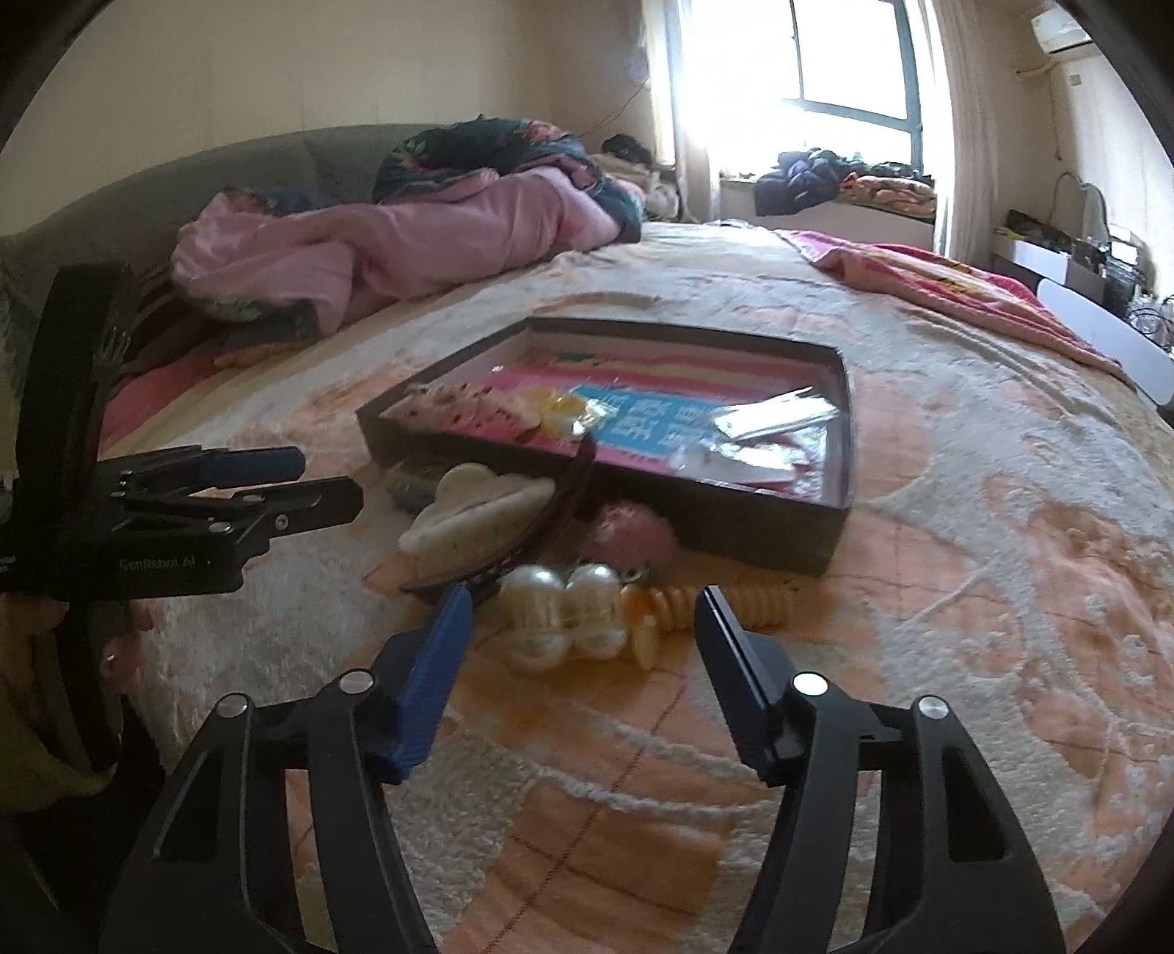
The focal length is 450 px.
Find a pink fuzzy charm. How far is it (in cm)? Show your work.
Position in the image: (629, 538)
Edge pixels: (593, 523), (671, 559)
Size in pixels = sqrt((671 - 593)^2 + (559 - 523)^2) = 86 px
Physical size ≈ 3.5 cm
Distance = focal length * physical size / size in pixels = 450 * 3.5 / 86 = 18.3 cm
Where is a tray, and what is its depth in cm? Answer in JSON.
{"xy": [776, 528], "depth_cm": 17.8}
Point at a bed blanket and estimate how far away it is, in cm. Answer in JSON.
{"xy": [585, 809], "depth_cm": 11.0}
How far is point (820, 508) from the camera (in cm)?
16.3
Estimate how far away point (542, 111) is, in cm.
219.2
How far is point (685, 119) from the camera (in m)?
1.898
